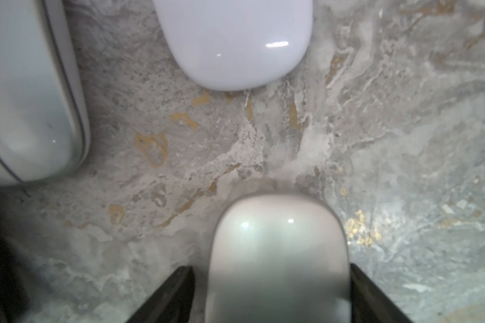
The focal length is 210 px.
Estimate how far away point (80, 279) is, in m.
0.092
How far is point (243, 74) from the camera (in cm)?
7.8
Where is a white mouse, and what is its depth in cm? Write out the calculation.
Location: (236, 15)
Edges: (162, 29), (311, 29)
Apparent size = 311 - 162 = 149 px
Real size ≈ 5.6 cm
Depth = focal length * real size / apparent size = 210 * 5.6 / 149 = 7.9 cm
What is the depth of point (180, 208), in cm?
9.1
